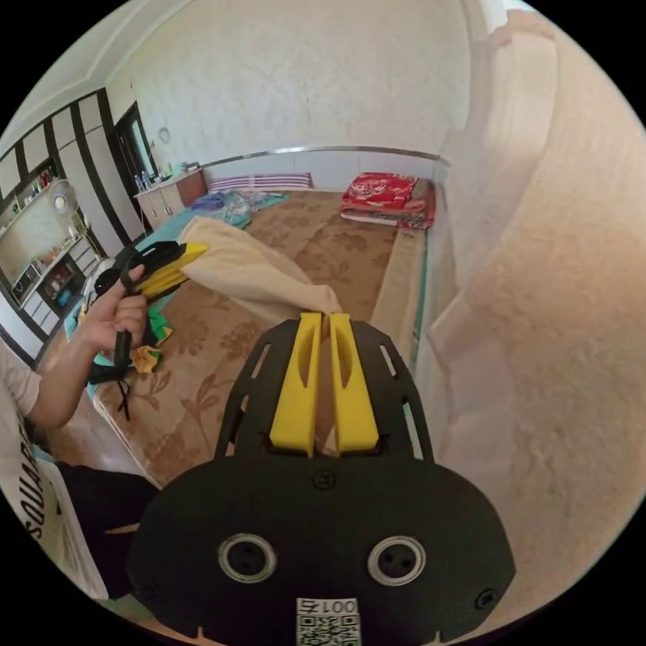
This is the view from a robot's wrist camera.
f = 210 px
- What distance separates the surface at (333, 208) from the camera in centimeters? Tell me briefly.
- The surface at (333, 208) lies at roughly 145.3 centimetres from the camera.
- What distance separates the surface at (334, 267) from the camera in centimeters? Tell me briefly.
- The surface at (334, 267) lies at roughly 97.8 centimetres from the camera.
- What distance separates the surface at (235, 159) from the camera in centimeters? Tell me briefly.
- The surface at (235, 159) lies at roughly 181.7 centimetres from the camera.
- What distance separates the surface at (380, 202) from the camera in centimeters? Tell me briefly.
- The surface at (380, 202) lies at roughly 110.6 centimetres from the camera.
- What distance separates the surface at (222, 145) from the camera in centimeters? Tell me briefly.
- The surface at (222, 145) lies at roughly 171.1 centimetres from the camera.
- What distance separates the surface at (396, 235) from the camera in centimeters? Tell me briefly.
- The surface at (396, 235) lies at roughly 112.6 centimetres from the camera.
